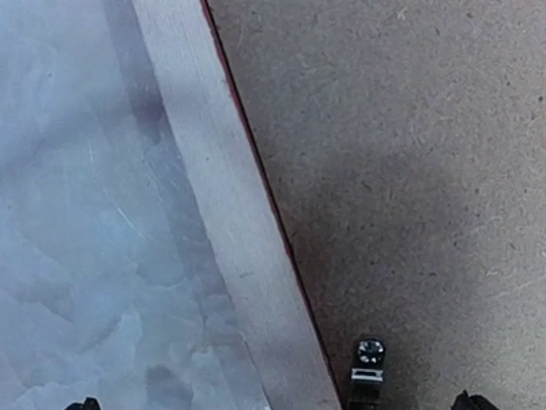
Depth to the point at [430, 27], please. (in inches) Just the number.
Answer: 4.2
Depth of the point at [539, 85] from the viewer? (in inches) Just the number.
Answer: 4.1
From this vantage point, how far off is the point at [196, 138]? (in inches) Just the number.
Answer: 4.1
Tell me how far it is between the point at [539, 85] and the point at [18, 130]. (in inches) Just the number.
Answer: 5.7
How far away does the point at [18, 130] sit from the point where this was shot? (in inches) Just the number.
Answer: 5.0
